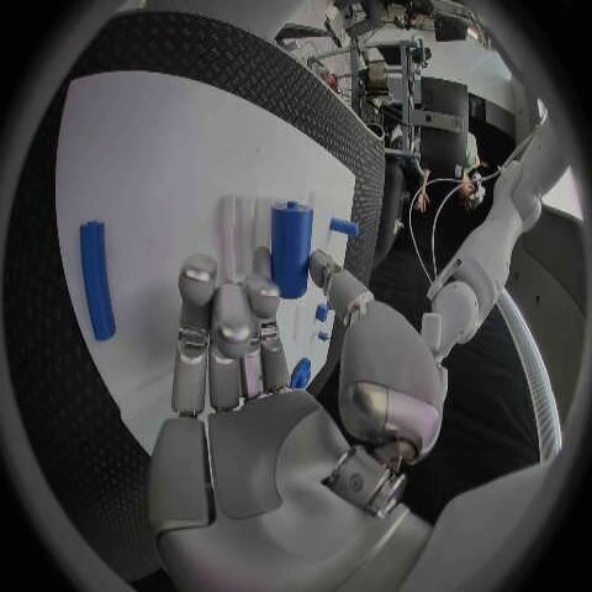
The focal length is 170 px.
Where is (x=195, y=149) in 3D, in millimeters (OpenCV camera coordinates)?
(-63, -77, 83)

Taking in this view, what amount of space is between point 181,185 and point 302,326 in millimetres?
230

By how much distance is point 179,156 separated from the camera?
0.08 metres

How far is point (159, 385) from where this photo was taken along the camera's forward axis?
0.10 metres

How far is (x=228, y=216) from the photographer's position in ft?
0.39

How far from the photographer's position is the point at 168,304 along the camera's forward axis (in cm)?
9.9

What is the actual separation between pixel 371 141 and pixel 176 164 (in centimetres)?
44.9

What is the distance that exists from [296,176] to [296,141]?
1.26 inches

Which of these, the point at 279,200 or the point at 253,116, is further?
the point at 279,200

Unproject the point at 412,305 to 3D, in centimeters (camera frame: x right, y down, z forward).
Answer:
(132.8, 8.8, 154.6)

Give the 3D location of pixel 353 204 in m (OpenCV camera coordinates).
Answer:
(0.131, -0.154, 0.319)

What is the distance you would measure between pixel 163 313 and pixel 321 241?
0.21 m

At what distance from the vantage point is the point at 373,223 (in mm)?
505

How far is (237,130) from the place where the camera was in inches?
3.93

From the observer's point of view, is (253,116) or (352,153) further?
(352,153)

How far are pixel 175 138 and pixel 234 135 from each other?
0.149 feet

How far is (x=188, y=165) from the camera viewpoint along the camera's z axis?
0.08 metres

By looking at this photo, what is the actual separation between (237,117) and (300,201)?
10.0 centimetres

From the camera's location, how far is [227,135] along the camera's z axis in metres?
0.10

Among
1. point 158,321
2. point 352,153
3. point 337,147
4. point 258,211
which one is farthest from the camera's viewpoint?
point 352,153

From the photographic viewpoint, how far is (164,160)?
7.1 centimetres

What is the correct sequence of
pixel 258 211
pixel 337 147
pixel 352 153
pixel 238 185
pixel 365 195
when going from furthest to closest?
pixel 365 195 > pixel 352 153 > pixel 337 147 > pixel 258 211 > pixel 238 185

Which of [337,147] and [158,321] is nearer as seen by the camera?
[158,321]
